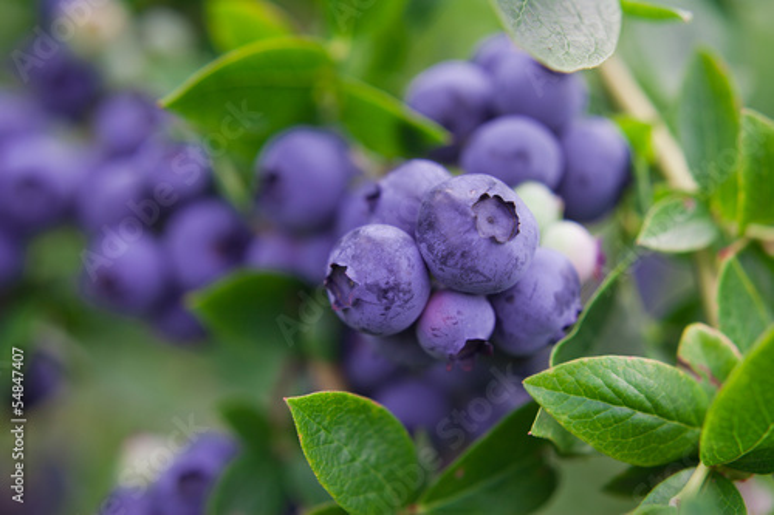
Not the length, the width: how wide is the purple blueberry located at x=476, y=234, in m? 0.014
What width must the gripper clear to close on the stem located at x=664, y=163, in m? 0.004
Say which is more distant from the camera: the stem located at x=664, y=163 or the purple blueberry located at x=476, y=234. stem
